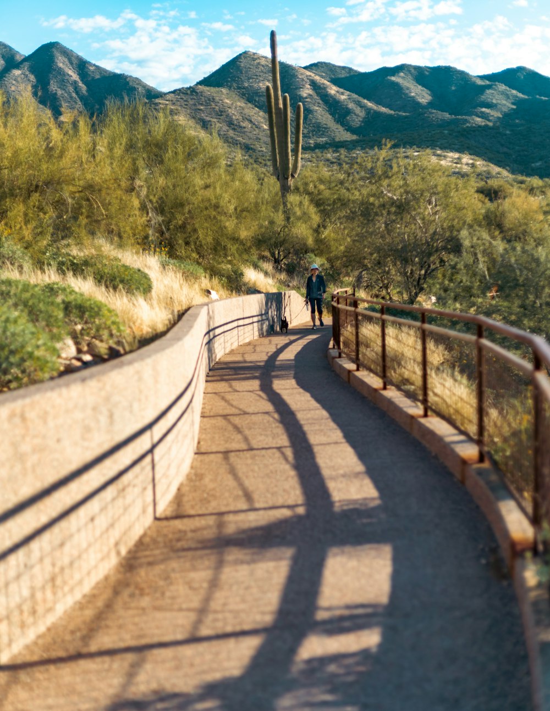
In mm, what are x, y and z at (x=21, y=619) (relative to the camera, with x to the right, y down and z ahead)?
(-1368, 1424, 3852)

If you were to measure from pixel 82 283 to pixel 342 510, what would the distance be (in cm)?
752

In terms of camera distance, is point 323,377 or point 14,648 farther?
point 323,377

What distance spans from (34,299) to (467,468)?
5055 millimetres

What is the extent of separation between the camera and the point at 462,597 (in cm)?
403

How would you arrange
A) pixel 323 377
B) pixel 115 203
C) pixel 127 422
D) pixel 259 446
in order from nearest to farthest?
1. pixel 127 422
2. pixel 259 446
3. pixel 323 377
4. pixel 115 203

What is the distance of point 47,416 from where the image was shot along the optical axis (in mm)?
4102

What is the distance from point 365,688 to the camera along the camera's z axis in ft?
10.7

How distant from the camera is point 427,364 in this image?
26.0 feet

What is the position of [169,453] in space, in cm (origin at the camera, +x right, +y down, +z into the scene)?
(-89, 83, 607)

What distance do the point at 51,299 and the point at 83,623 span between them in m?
4.95

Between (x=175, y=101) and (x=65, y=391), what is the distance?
80088 mm

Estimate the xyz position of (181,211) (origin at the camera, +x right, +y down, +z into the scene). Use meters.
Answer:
(-3.14, -4.82, 23.95)

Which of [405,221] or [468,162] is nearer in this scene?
[405,221]

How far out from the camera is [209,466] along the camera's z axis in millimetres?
6883

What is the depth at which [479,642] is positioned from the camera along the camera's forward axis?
3580 millimetres

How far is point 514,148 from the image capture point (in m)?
72.6

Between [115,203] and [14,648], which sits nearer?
[14,648]

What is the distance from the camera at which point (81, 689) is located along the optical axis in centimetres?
345

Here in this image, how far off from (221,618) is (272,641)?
405 millimetres

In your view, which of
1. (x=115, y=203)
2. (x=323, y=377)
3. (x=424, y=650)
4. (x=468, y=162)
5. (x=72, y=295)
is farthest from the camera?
(x=468, y=162)

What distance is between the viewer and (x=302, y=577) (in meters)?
4.38

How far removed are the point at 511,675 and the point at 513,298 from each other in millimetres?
16211
